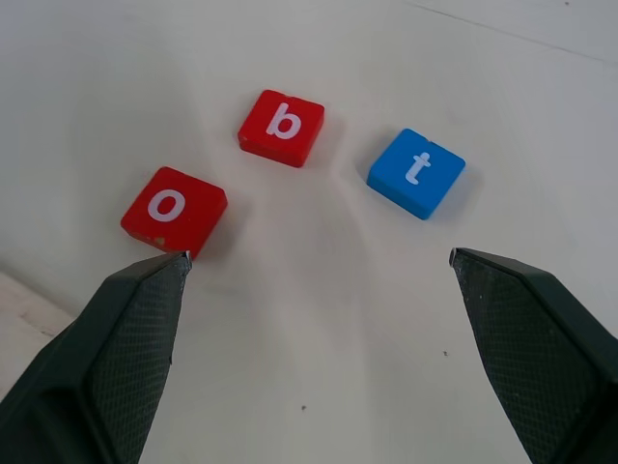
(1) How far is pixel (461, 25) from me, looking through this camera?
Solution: 22.2 cm
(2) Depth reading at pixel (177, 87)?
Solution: 19.9 cm
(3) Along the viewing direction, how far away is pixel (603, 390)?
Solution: 5.6 cm
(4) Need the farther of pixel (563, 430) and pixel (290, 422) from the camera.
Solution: pixel (290, 422)
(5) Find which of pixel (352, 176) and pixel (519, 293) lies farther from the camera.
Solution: pixel (352, 176)
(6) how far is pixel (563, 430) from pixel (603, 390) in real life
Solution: 1.2 cm
